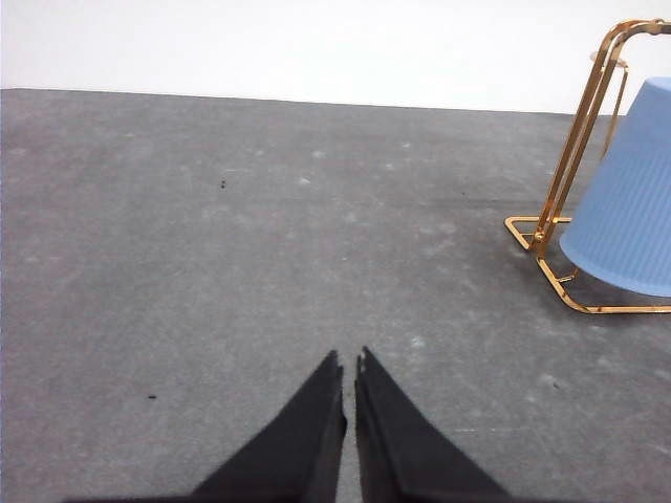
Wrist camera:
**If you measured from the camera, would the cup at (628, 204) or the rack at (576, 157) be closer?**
the cup

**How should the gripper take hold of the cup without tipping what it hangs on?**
Grip it gently and lift it off slowly.

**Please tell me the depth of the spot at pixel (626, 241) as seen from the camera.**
277 millimeters

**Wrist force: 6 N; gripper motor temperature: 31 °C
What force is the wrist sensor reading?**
The wrist sensor is reading 6 N.

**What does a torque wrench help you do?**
Tighten bolts to a set torque.

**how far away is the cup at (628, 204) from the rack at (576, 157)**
70 millimeters

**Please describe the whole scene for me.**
A mostly empty dark grey surface with a few small specks stretches out in front of a pale background. On the right, a blue cup sits upside down on a shiny copper-coloured wire rack, partly cut off by the edge of the photo. The dark tips of a gripper point in from the bottom.

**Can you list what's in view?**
A blue cup, a copper-coloured wire rack, a dark grey surface and dark gripper fingers.

